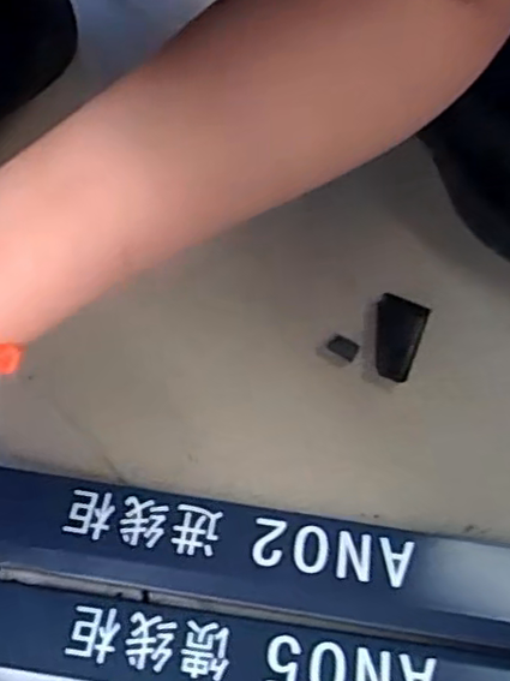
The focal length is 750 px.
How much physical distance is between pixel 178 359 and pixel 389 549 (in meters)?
0.194

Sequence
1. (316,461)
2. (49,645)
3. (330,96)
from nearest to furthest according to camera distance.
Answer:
(330,96) < (49,645) < (316,461)

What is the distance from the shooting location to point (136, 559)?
429 mm

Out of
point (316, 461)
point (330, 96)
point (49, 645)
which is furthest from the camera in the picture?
point (316, 461)

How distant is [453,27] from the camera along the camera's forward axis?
27.9cm

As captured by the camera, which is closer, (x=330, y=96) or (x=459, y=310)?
(x=330, y=96)

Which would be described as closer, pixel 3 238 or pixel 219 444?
pixel 3 238

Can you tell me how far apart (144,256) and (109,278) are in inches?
0.63

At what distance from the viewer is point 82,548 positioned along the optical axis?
42.8cm

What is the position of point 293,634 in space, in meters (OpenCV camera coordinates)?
(0.022, 0.168, 0.422)

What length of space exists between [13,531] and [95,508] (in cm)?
4.8

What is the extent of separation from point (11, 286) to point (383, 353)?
0.295m

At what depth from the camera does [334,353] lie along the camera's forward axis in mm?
504

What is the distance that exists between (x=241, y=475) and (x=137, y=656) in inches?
4.83

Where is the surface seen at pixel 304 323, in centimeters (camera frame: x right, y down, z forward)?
(3.4, -1.1, 51.4)

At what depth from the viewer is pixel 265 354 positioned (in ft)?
1.661

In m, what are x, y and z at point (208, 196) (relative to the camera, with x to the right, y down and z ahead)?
(-0.018, -0.056, 0.293)

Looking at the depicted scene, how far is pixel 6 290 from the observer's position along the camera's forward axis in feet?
0.881

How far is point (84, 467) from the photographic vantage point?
1.562ft

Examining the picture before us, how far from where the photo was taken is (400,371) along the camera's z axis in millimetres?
494

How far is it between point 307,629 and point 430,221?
29.2 centimetres

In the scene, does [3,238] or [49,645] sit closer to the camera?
[3,238]

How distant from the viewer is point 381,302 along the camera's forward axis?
0.521 meters
